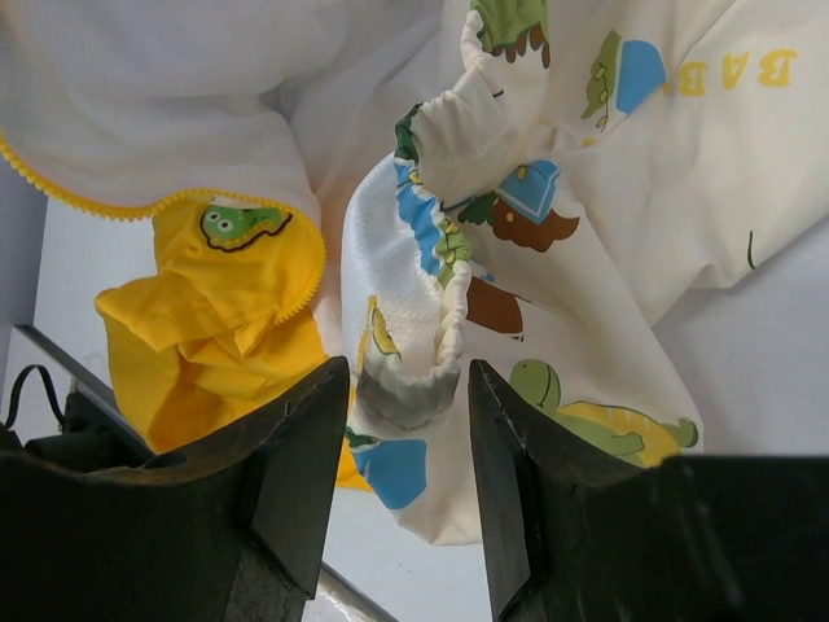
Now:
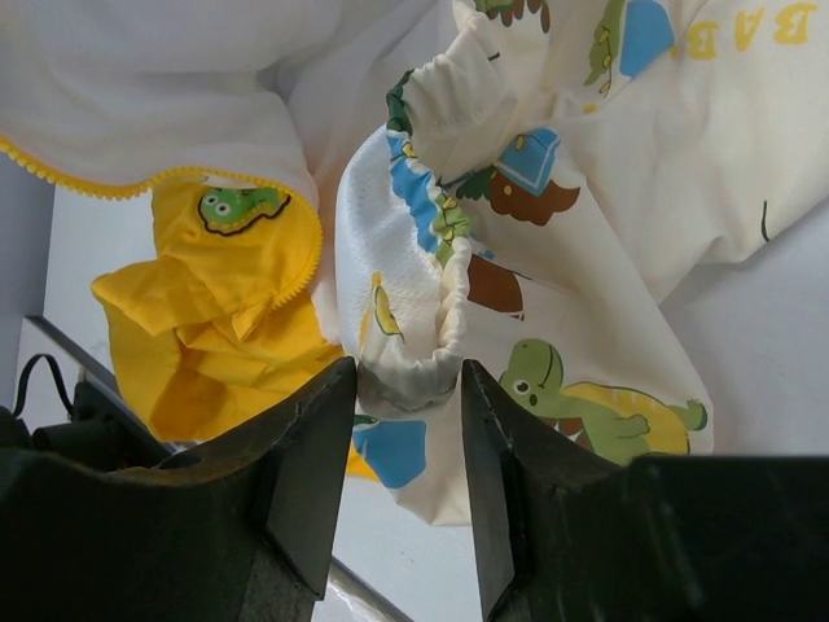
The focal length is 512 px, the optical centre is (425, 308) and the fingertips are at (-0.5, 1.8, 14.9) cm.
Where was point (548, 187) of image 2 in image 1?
[549, 216]
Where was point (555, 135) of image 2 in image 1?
[555, 167]
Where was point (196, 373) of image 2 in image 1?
[194, 386]
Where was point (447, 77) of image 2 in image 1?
[454, 111]
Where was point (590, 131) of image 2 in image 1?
[588, 163]
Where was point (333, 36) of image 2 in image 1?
[336, 60]
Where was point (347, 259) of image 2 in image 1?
[353, 280]
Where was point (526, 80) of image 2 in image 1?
[527, 114]
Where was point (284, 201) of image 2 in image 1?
[285, 218]
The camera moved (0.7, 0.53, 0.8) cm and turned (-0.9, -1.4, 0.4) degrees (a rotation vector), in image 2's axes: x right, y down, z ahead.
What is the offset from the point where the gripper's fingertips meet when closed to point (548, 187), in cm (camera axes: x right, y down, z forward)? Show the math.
In image 1: (549, 216)
Lens distortion: small
With the camera's turn undone = (549, 216) rotated by (0.9, 1.4, -0.4) degrees = (562, 206)
Parallax in y = 206 - 187 = 19 px
Pixels from centre = 206 - 308 = -102 px
Depth = (focal length * move down - pixels from centre * move ahead) / parallax = (512 * 0.53 - (-102) * 0.8) / 19 = (271.36 - (-81.6)) / 19 = 352.96 / 19 = 18.6 cm
Right of the camera = (x - centre x) * depth / focal length = (548 - 425) * 18.6 / 512 = 4.5 cm
Down from the camera = (y - centre y) * depth / focal length = (187 - 308) * 18.6 / 512 = -4.4 cm
From the fingertips = (right, down, depth) - fingertips = (4.5, -4.4, 18.6) - (-0.5, 1.8, 14.9) = (5.0, -6.2, 3.7) cm
Would the fingertips close on that exact spot? no
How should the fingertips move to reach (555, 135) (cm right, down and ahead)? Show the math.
In image 1: (555, 167)
Lens distortion: small
With the camera's turn undone = (555, 167) rotated by (0.9, 1.4, -0.4) degrees = (568, 156)
Parallax in y = 156 - 135 = 21 px
Pixels from centre = 156 - 308 = -152 px
Depth = (focal length * move down - pixels from centre * move ahead) / parallax = (512 * 0.53 - (-152) * 0.8) / 21 = (271.36 - (-121.6)) / 21 = 392.96 / 21 = 18.7 cm
Right of the camera = (x - centre x) * depth / focal length = (555 - 425) * 18.7 / 512 = 4.7 cm
Down from the camera = (y - centre y) * depth / focal length = (135 - 308) * 18.7 / 512 = -6.3 cm
From the fingertips = (right, down, depth) - fingertips = (4.7, -6.3, 18.7) - (-0.5, 1.8, 14.9) = (5.2, -8.1, 3.8) cm
Would the fingertips close on that exact spot? no
